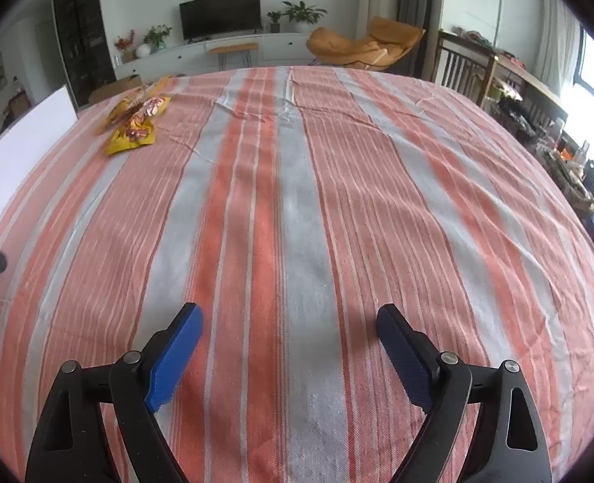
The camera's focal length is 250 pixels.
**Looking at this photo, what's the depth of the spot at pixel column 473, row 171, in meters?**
approx. 0.198 m

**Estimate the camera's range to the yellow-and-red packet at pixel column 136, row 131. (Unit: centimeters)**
approx. 21.7 cm

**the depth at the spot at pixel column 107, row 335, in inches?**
approx. 4.0 in

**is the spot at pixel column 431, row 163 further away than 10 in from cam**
no

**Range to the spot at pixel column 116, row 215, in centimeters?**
approx. 15.5 cm

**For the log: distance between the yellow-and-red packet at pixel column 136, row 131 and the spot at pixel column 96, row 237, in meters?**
approx. 0.146 m

